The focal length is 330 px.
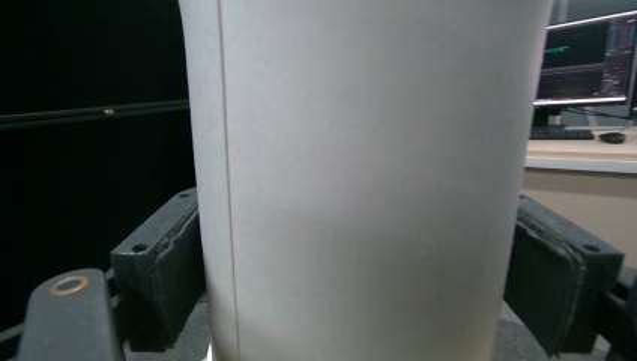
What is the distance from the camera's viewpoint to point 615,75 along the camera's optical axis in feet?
4.390

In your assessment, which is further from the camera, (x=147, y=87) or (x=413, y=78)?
(x=147, y=87)

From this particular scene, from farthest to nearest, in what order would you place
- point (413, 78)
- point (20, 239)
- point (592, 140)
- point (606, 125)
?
point (606, 125)
point (592, 140)
point (20, 239)
point (413, 78)

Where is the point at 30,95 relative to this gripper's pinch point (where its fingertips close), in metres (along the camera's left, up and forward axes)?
(0.830, 0.249, 0.816)

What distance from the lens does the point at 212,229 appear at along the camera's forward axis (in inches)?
2.62

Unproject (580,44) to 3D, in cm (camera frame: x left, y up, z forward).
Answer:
(-112.8, 58.3, 139.1)

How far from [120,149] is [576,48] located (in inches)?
74.01

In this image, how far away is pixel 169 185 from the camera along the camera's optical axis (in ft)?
4.209

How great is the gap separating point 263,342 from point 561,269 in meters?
0.062

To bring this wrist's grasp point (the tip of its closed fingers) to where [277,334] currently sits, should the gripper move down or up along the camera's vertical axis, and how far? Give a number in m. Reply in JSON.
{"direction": "down", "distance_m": 0.024}

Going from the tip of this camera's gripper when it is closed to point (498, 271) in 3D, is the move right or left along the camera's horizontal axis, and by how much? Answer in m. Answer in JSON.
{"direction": "right", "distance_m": 0.028}

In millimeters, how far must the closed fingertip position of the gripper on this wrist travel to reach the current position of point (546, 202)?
1432

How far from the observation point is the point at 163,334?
0.070m

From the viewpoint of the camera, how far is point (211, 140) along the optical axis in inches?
2.39

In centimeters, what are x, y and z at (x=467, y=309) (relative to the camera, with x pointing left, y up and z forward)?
(-3.0, -2.6, 6.5)

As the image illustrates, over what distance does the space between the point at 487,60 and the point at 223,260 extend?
0.060 metres

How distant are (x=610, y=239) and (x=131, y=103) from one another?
1.753m

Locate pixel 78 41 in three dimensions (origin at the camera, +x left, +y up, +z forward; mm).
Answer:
(728, 423, 987)

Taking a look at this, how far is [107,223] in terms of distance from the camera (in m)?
1.143

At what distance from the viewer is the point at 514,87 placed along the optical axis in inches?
2.18

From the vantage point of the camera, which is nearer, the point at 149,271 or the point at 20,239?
the point at 149,271

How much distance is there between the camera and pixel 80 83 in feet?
3.304

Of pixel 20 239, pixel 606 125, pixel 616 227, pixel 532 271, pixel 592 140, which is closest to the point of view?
pixel 532 271

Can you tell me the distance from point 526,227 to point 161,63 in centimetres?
133.5

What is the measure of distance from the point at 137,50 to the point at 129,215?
23.09 inches

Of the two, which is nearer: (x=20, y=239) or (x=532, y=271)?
(x=532, y=271)

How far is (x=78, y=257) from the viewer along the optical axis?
1.099m
